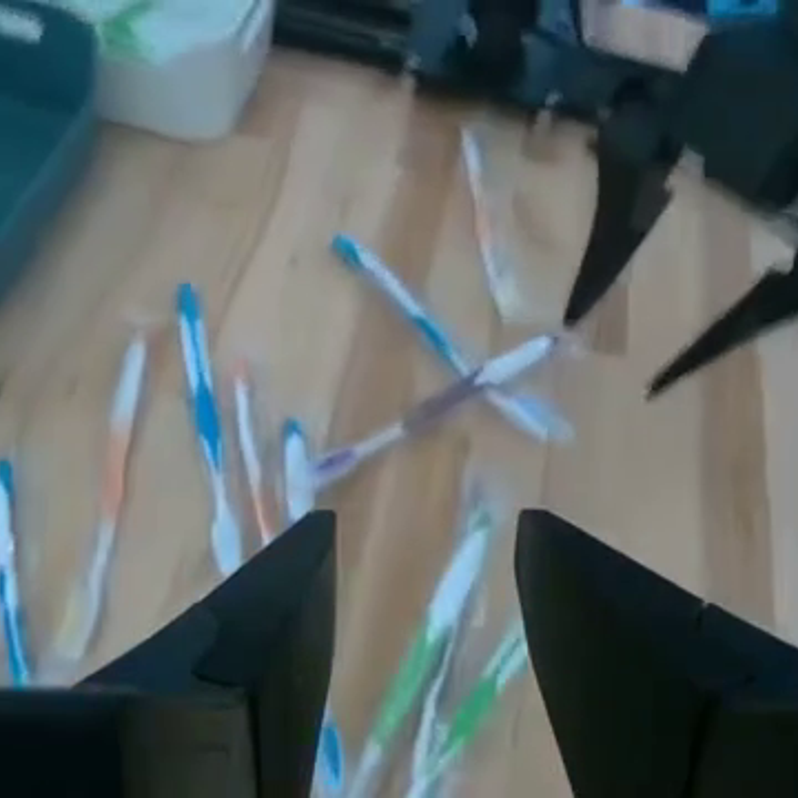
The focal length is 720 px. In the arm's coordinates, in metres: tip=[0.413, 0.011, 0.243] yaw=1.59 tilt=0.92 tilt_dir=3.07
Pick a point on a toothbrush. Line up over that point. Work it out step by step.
Toothbrush: at (187, 302)
Where the gripper would land: (338, 746)
Gap right in the image ≈ -0.095 m
Gap up in the image ≈ 0.236 m
Image right, in the arm's axes = (cos(yaw), sin(yaw)) = (cos(1.59), sin(1.59)) = (-0.019, 1.000)
Image up, in the arm's axes = (-sin(yaw), cos(yaw)) = (-1.000, -0.019)
Move = gap right × image right + gap up × image up = -0.095 × (-0.019, 1.000) + 0.236 × (-1.000, -0.019) = (-0.234, -0.099) m
Goal = tip + move = (0.413, 0.011) + (-0.234, -0.099) = (0.179, -0.088) m
Length of the move = √((-0.234)² + (-0.099)²) = 0.254 m
Lined up to begin with (within 0.02 m)? 0.254 ≥ 0.02, so no
